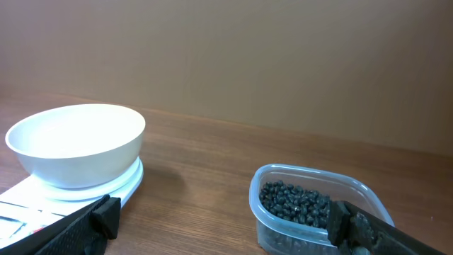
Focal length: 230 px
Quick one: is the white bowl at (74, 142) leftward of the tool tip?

yes

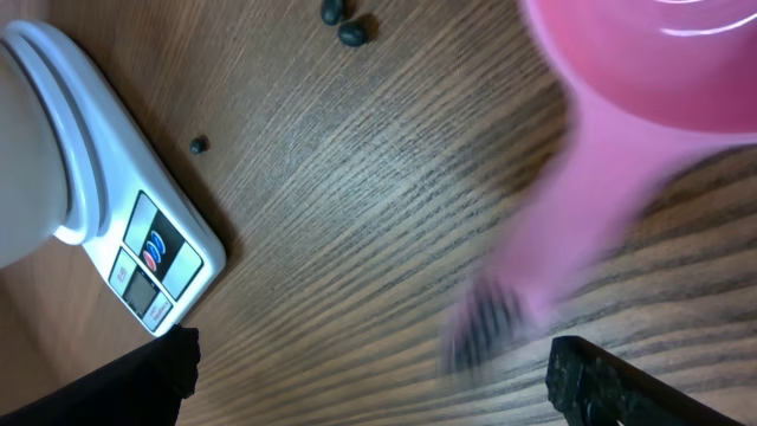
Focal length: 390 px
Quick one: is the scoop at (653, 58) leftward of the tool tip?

no

